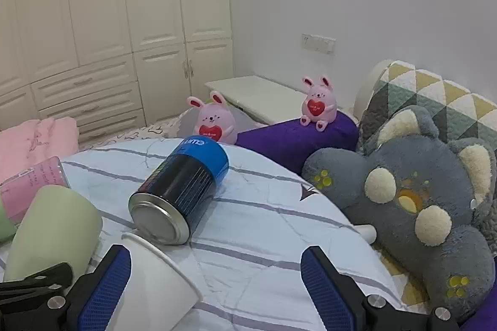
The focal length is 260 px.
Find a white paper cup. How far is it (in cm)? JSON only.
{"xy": [159, 295], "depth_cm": 14.2}
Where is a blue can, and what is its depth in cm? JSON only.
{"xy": [171, 203], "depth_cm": 21.4}
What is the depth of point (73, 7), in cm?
128.6
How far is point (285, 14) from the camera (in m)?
1.23
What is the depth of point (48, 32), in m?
1.30
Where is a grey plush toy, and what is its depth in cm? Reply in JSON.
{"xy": [425, 191], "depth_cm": 46.3}
